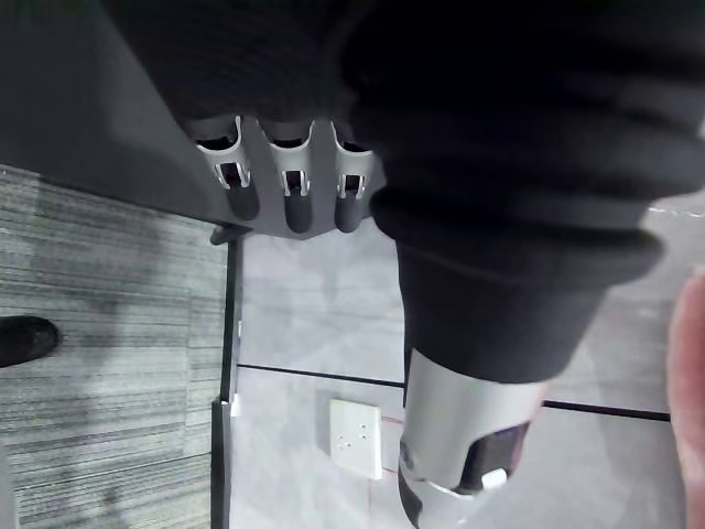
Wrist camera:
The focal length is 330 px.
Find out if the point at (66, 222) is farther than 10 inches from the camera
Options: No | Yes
Yes
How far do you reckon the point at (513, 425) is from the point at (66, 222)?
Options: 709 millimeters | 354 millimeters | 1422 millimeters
709 millimeters
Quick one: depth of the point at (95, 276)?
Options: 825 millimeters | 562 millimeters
562 millimeters
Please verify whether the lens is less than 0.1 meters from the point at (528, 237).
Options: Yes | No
Yes
